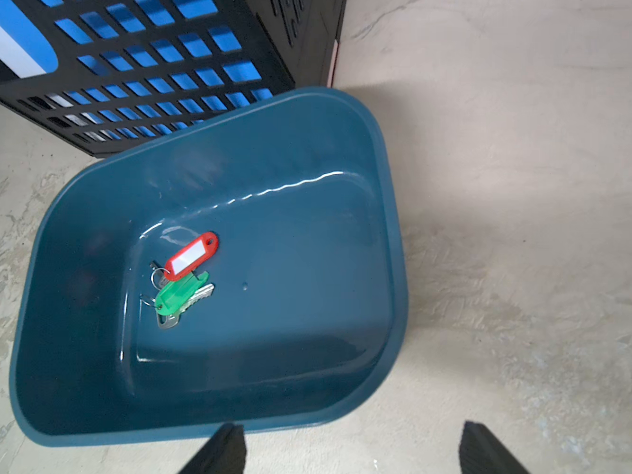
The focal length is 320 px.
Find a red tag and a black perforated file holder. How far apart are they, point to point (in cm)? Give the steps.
Red tag: pixel (200, 250), depth ≈ 25.3 cm
Black perforated file holder: pixel (172, 53), depth ≈ 19.4 cm
Difference across the image ≈ 11.0 cm
Depth difference = 25.3 - 19.4 = 5.9 cm
Distance = √(difference across the image² + depth difference²) = √(11.0² + 5.9²) = 12.5 cm
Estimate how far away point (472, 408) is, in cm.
17.7
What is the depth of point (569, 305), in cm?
17.7
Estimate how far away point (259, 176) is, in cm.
24.2
